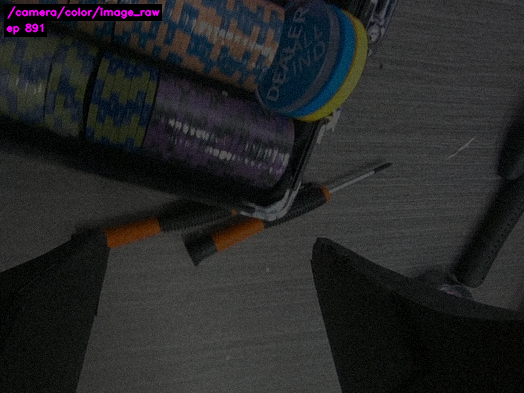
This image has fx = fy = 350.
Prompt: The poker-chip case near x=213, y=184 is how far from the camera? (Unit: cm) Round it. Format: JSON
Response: {"value_cm": 18}

